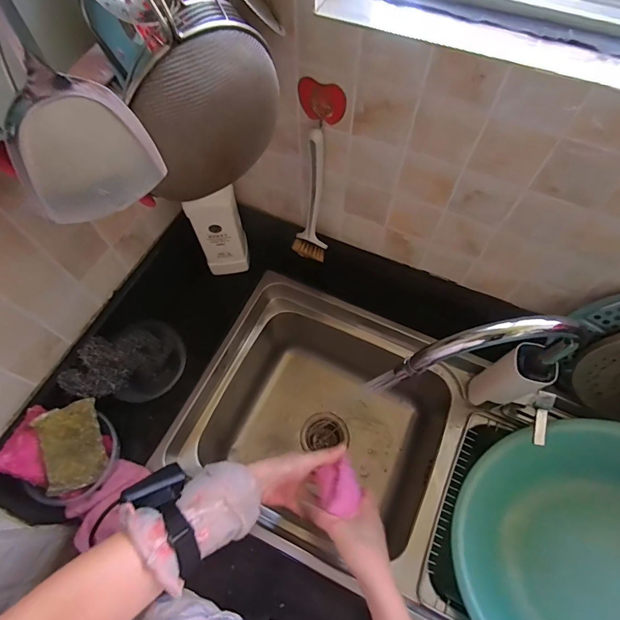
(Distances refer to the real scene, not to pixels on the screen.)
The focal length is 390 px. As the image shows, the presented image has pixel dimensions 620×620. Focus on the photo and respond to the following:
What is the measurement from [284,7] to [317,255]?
346 mm

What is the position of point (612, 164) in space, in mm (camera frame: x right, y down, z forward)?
(308, -148, 395)

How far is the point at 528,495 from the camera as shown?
0.64m

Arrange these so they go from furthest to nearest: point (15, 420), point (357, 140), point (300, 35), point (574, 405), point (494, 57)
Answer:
1. point (574, 405)
2. point (15, 420)
3. point (357, 140)
4. point (300, 35)
5. point (494, 57)

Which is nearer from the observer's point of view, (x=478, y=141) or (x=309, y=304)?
(x=478, y=141)

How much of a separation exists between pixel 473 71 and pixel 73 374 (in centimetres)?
65.1

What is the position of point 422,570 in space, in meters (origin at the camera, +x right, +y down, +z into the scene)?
(0.174, 0.403, 0.602)

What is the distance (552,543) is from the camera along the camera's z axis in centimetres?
60.6

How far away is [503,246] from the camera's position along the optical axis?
1.799ft

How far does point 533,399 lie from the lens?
2.065 feet

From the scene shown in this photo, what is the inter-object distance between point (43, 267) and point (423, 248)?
54.1 centimetres

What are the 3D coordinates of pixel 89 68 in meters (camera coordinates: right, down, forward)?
(-0.182, -0.199, 0.320)

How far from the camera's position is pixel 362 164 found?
0.54 metres

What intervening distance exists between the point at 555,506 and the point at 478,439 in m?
0.14

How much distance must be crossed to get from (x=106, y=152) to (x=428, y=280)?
0.68 m

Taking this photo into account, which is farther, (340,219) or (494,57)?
(340,219)

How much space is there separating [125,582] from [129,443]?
0.30 m

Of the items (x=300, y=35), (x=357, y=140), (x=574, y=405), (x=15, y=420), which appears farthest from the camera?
(x=574, y=405)

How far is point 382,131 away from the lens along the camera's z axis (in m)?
0.48

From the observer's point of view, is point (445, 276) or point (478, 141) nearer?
point (478, 141)

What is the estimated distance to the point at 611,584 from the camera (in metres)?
0.54

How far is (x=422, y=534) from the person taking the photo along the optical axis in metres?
0.63

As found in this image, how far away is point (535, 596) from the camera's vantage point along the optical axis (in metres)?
0.58
